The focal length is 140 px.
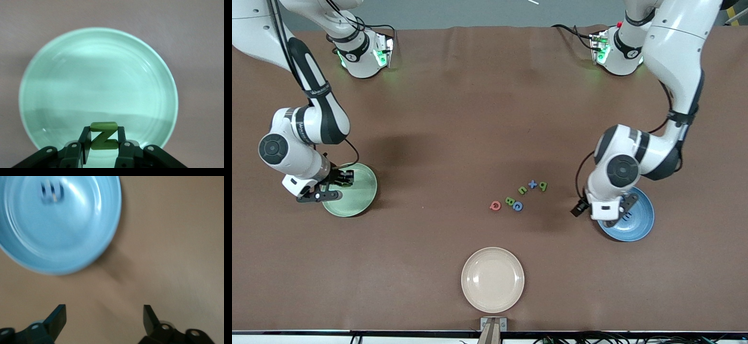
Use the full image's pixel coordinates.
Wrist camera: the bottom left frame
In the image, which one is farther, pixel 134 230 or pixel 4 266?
pixel 4 266

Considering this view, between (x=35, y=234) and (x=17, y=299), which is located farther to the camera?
(x=17, y=299)

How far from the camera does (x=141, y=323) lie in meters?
0.223

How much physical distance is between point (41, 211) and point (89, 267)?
11.1cm

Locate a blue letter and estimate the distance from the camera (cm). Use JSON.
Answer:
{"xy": [52, 190], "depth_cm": 19.4}

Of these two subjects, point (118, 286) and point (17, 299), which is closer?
point (118, 286)

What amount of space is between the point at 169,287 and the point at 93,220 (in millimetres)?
153

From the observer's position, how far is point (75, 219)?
0.654ft

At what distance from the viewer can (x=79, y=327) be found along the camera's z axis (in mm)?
235

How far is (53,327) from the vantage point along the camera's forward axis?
0.120m

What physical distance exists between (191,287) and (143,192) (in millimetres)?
157

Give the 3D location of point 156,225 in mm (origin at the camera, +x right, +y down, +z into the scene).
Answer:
(63, -52, 195)

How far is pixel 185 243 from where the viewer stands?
0.641 feet

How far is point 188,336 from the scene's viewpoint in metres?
0.094

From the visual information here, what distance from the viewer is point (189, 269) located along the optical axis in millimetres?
201

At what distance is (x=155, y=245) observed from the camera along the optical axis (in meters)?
0.200

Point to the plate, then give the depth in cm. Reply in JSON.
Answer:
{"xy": [70, 235], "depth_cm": 20.3}

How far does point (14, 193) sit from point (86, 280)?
0.554 feet

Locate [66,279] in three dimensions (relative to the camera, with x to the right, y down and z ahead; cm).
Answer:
(-7.8, 3.0, 22.3)
